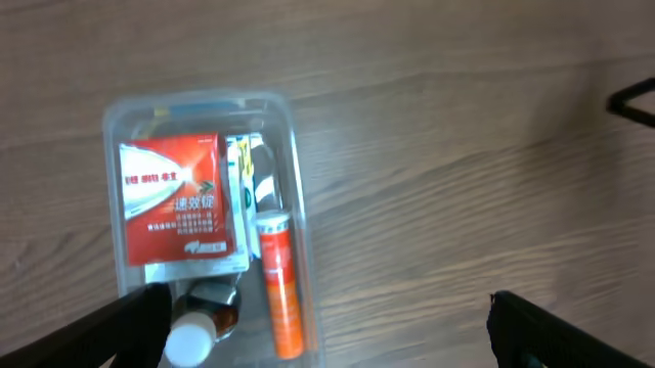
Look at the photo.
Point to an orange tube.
column 281, row 286

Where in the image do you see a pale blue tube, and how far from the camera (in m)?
no pale blue tube in view

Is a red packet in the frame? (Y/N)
Y

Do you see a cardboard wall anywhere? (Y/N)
N

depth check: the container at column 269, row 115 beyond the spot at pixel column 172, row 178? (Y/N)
Y

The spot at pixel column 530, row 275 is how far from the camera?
0.390 meters

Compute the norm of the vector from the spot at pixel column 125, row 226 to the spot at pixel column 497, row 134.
0.387 meters

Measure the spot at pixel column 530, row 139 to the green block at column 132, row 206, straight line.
no green block visible

